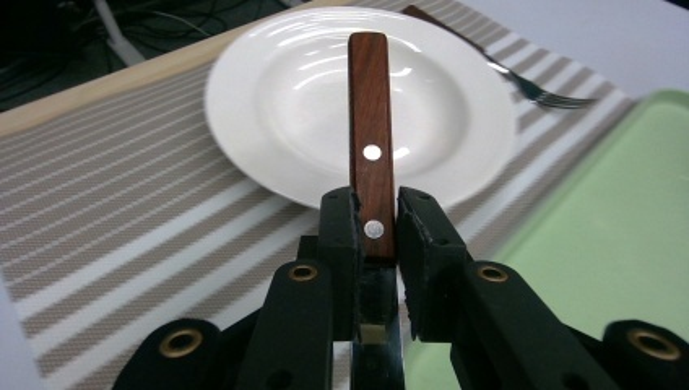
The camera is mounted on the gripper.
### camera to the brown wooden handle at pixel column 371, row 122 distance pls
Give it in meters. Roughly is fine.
0.11

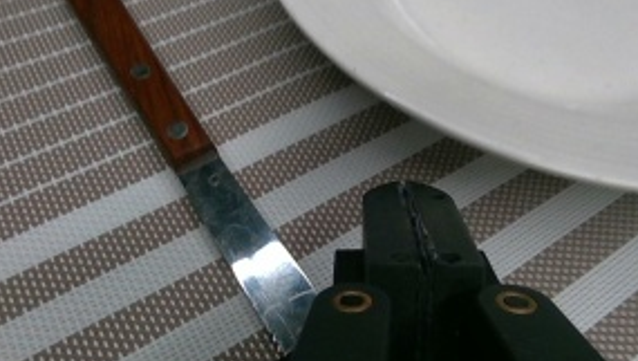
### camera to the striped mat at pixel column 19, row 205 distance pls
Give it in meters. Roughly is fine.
0.14

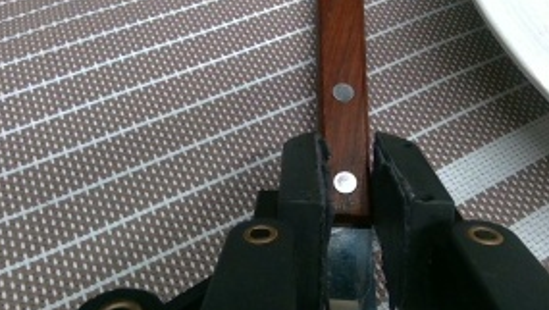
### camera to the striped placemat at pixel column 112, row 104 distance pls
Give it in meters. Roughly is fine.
0.13

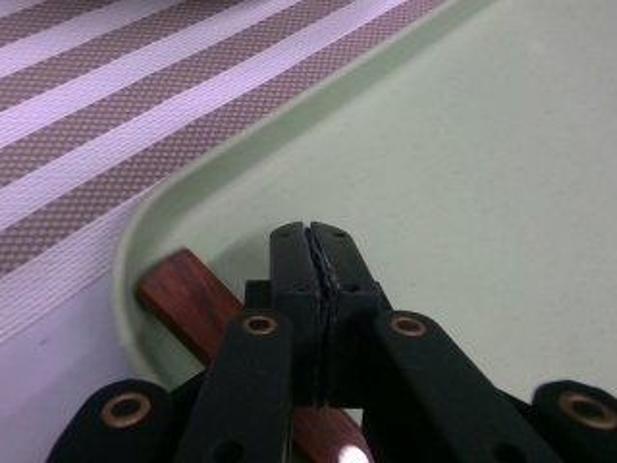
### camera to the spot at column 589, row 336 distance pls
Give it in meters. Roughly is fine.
0.13

